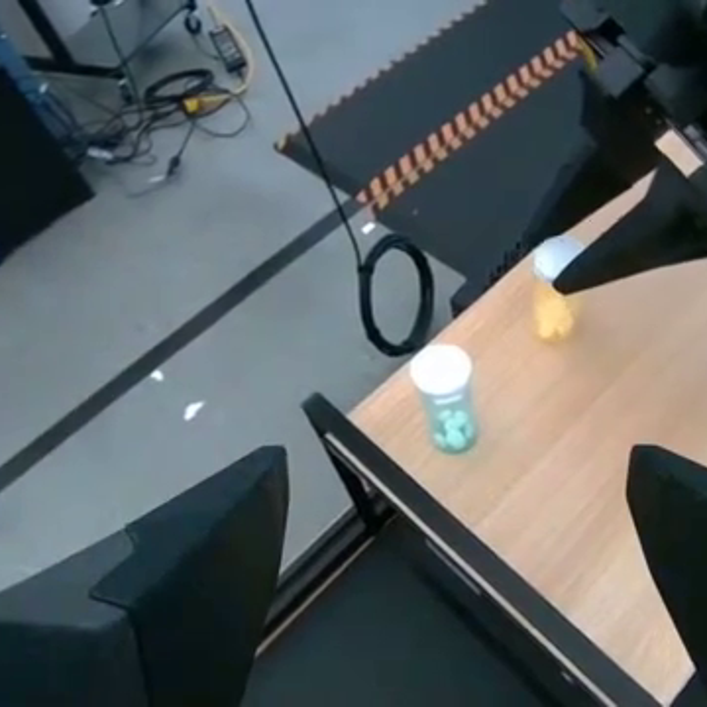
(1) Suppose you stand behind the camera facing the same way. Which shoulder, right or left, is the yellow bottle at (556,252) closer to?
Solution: right
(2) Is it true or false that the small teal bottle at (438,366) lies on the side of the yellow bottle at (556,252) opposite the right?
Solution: true
